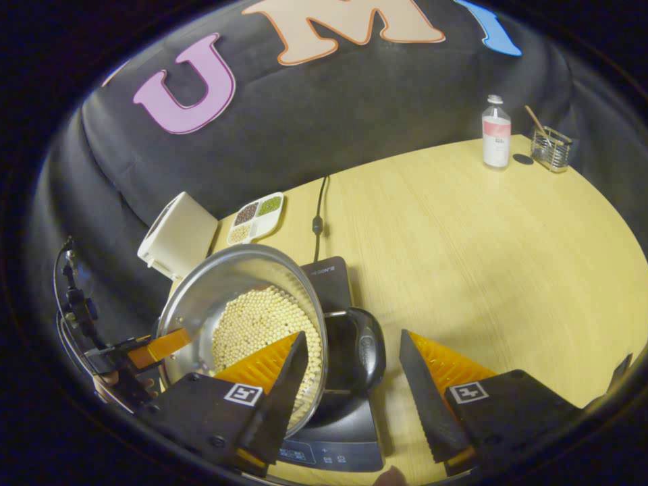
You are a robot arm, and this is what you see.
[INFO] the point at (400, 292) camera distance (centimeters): 26.5
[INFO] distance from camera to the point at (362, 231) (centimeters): 36.1
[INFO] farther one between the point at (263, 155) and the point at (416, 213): point at (263, 155)
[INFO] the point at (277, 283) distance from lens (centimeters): 25.6
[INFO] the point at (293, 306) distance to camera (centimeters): 24.2
